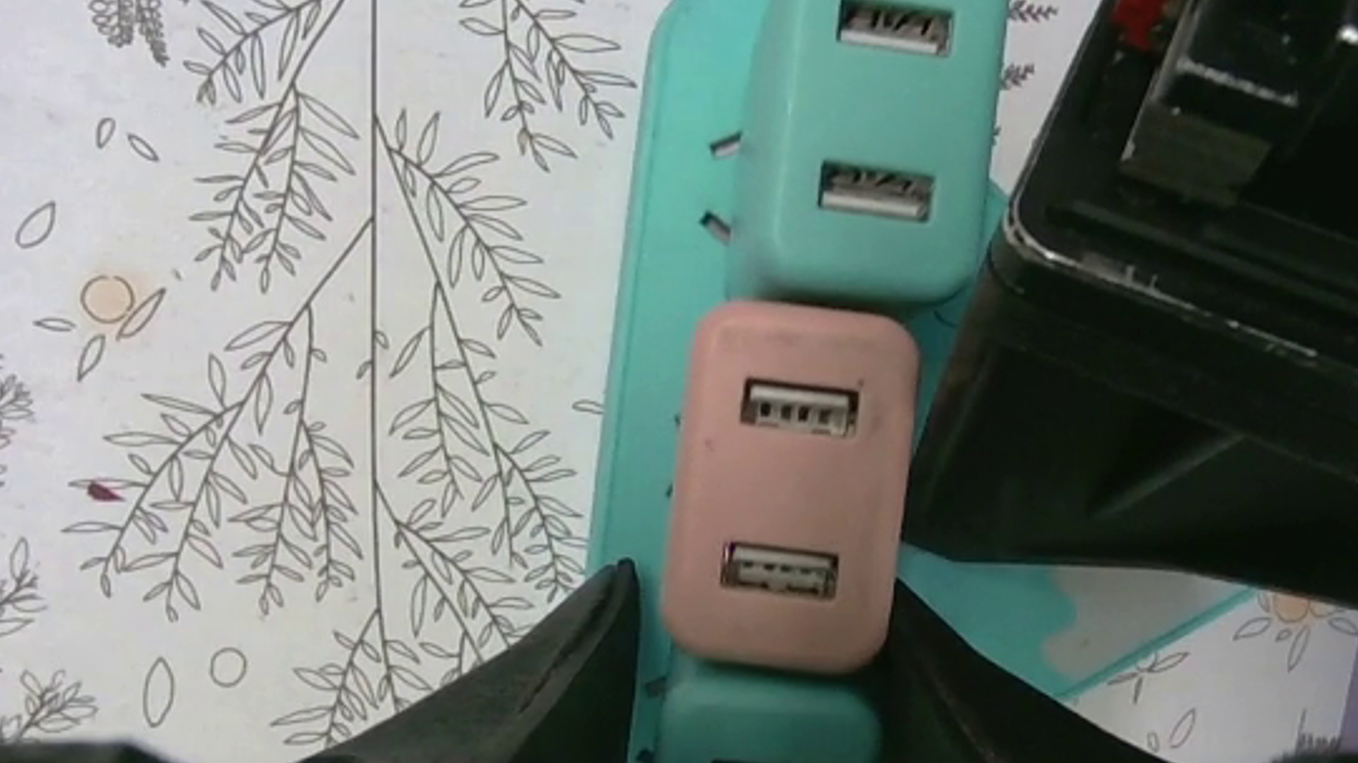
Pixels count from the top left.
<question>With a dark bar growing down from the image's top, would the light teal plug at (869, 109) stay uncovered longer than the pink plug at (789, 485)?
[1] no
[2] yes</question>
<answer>1</answer>
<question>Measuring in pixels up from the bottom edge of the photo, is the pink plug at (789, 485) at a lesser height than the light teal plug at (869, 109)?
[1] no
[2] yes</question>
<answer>2</answer>
